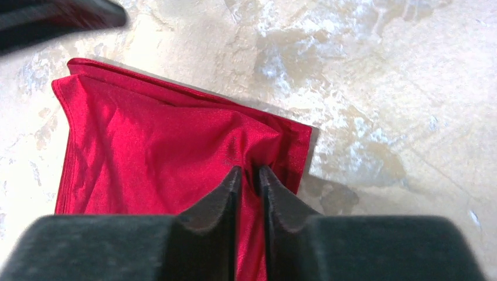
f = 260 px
(1) Please say whether the cloth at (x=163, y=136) lies to the right of the robot's hand.
Solution: No.
(2) How deep is the cloth relative to the fingertips, in the gripper's pointing direction? Tell me briefly.
Solution: Estimated 1.7 inches.
